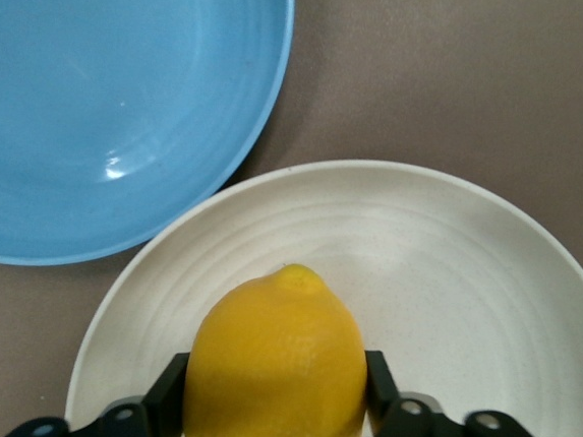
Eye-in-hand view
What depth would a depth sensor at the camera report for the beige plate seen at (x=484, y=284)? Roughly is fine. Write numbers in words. sixteen centimetres
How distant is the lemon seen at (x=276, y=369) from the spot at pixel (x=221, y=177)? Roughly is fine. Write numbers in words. seven centimetres
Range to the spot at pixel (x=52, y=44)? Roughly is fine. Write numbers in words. seventeen centimetres
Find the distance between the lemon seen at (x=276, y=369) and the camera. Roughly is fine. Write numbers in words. twelve centimetres
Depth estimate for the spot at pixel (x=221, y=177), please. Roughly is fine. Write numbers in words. fourteen centimetres
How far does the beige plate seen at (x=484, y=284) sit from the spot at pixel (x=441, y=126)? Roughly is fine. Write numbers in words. seven centimetres
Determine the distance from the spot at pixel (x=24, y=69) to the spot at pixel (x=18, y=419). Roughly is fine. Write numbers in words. sixteen centimetres
